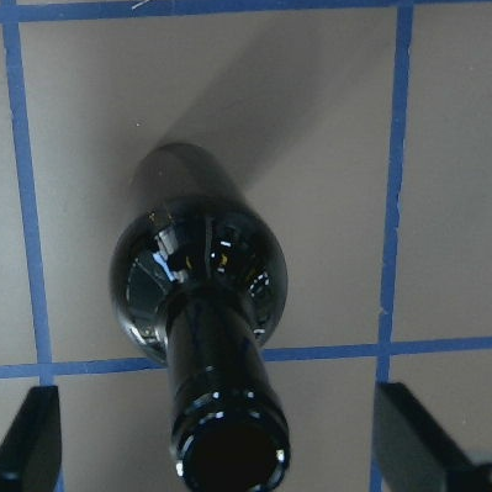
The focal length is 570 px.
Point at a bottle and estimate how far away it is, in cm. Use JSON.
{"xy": [197, 264], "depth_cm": 20.4}
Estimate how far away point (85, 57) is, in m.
0.349
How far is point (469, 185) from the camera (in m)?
0.379
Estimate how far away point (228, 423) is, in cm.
13.3
